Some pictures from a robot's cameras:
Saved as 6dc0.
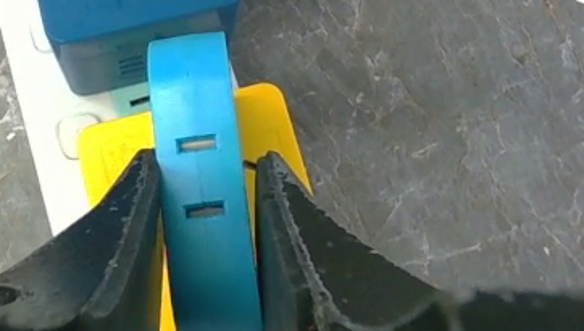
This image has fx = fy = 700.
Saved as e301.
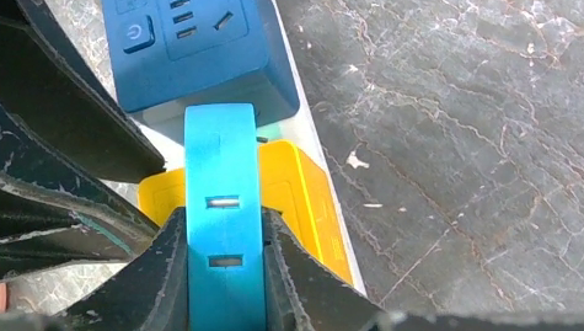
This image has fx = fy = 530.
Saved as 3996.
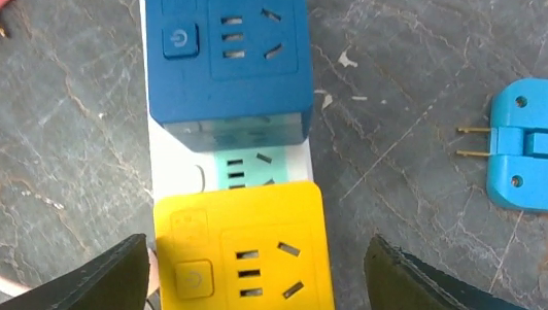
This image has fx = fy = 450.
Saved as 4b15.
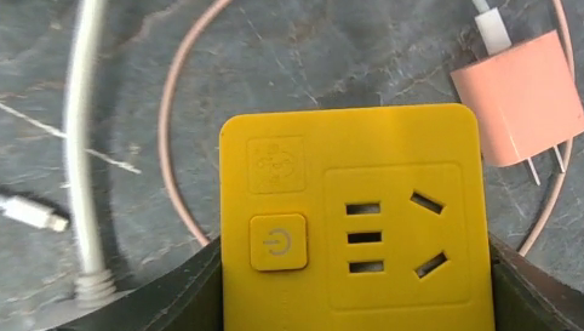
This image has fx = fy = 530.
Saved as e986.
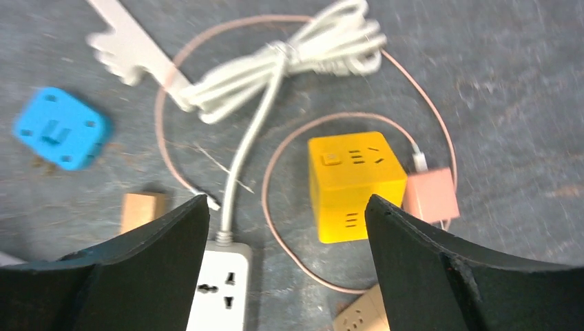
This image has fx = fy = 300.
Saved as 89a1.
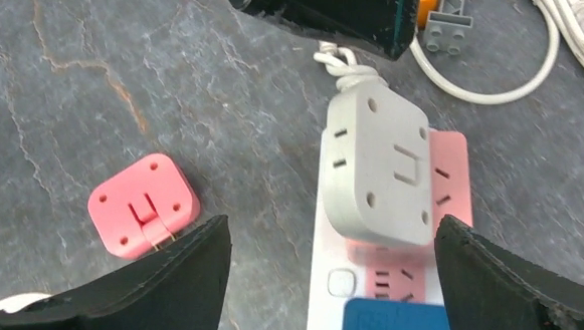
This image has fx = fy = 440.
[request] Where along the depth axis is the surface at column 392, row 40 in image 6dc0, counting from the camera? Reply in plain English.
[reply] Measured from the camera, the surface at column 392, row 40 in image 6dc0 is 12 in away.
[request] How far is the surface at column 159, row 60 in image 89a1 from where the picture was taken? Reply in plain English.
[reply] The distance between the lens and the surface at column 159, row 60 in image 89a1 is 14 in.
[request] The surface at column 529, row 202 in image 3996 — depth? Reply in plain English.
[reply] The surface at column 529, row 202 in image 3996 sits 8 in from the camera.
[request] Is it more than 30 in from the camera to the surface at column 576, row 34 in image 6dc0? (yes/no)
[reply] no
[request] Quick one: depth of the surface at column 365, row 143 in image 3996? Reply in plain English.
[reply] The z-distance from the camera to the surface at column 365, row 143 in image 3996 is 10 in.
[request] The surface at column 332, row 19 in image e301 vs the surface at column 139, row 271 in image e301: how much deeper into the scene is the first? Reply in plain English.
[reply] Relative to the surface at column 139, row 271 in image e301, the surface at column 332, row 19 in image e301 is further back by 7 in.
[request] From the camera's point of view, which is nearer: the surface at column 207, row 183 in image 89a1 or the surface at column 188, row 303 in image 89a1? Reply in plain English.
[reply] Of the surface at column 207, row 183 in image 89a1 and the surface at column 188, row 303 in image 89a1, the shallower in depth is the surface at column 188, row 303 in image 89a1.
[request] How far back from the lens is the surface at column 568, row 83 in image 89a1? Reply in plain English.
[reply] Seen from the camera, the surface at column 568, row 83 in image 89a1 lies at a depth of 12 in.
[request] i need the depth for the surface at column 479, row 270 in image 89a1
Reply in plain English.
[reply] The surface at column 479, row 270 in image 89a1 is at a depth of 4 in.
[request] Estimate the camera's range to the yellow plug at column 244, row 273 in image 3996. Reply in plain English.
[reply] The camera depth at the yellow plug at column 244, row 273 in image 3996 is 6 in.
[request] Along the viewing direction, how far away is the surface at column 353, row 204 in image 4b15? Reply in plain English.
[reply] The picture puts the surface at column 353, row 204 in image 4b15 at a depth of 5 in.
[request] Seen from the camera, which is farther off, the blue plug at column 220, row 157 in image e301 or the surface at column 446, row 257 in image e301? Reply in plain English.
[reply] Of the blue plug at column 220, row 157 in image e301 and the surface at column 446, row 257 in image e301, the more distant from the viewpoint is the surface at column 446, row 257 in image e301.
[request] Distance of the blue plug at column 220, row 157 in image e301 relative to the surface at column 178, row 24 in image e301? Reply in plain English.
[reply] The vector from the surface at column 178, row 24 in image e301 to the blue plug at column 220, row 157 in image e301 has a length of 4 in.
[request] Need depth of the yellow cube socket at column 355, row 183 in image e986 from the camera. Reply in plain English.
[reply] Seen from the camera, the yellow cube socket at column 355, row 183 in image e986 lies at a depth of 8 in.
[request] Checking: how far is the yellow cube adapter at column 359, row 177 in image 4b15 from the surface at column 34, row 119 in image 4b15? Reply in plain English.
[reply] A straight line from the yellow cube adapter at column 359, row 177 in image 4b15 to the surface at column 34, row 119 in image 4b15 would be 6 in long.
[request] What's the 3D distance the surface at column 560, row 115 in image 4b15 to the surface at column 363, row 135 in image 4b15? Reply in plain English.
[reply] Measured point to point, the surface at column 560, row 115 in image 4b15 and the surface at column 363, row 135 in image 4b15 are 5 in apart.
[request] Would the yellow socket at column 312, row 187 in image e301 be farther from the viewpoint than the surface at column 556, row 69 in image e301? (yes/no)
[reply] no
